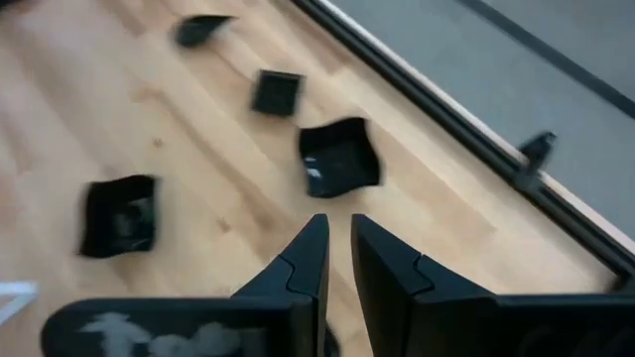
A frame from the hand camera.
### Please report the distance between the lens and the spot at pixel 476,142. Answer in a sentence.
The camera is separated from the spot at pixel 476,142 by 14.9 inches.

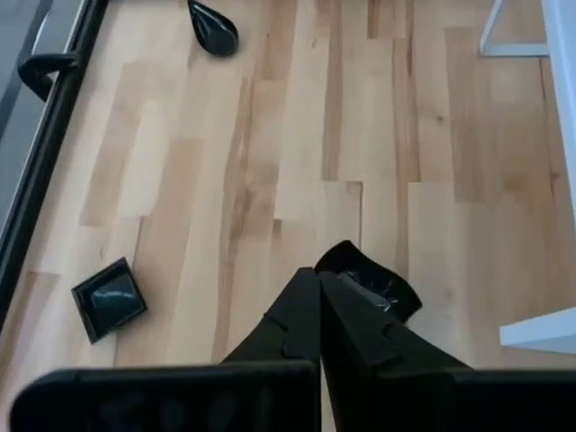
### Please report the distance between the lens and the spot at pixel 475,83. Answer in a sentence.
The camera is separated from the spot at pixel 475,83 by 16.4 inches.

